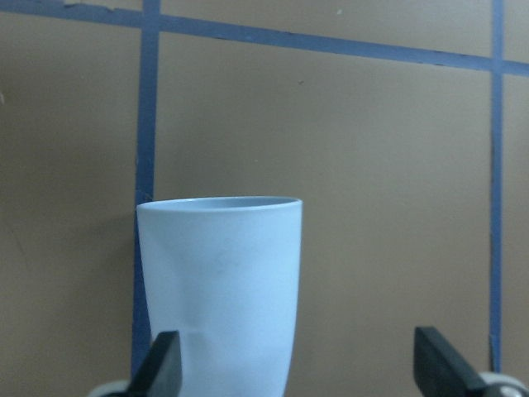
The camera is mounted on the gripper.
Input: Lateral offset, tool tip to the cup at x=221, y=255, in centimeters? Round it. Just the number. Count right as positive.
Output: -3
